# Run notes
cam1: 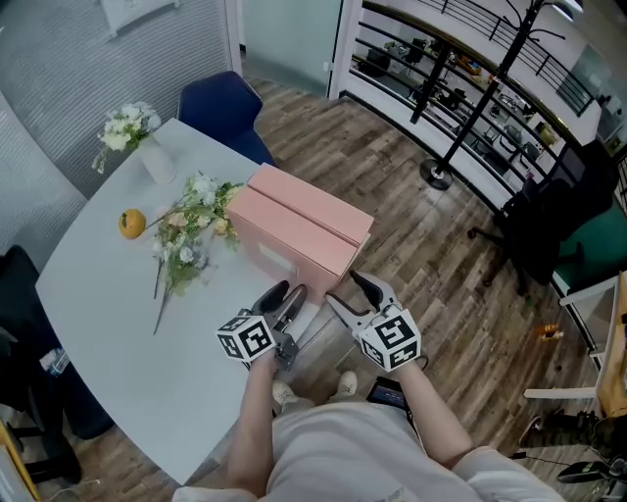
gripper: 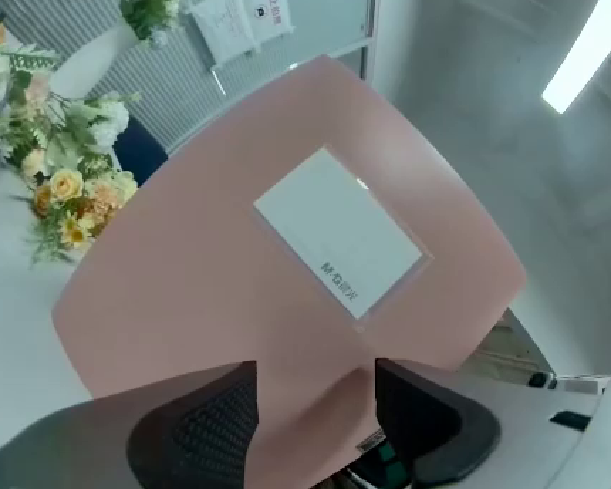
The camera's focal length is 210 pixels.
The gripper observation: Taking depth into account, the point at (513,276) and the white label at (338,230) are thirteen centimetres apart.
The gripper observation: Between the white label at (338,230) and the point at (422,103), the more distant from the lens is the point at (422,103).
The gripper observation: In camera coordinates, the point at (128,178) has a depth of twenty-seven centimetres.
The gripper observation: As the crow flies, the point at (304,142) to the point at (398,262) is nine centimetres.
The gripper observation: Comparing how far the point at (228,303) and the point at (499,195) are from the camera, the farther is the point at (499,195).
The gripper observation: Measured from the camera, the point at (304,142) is thirteen centimetres away.
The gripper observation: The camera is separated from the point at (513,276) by eleven centimetres.
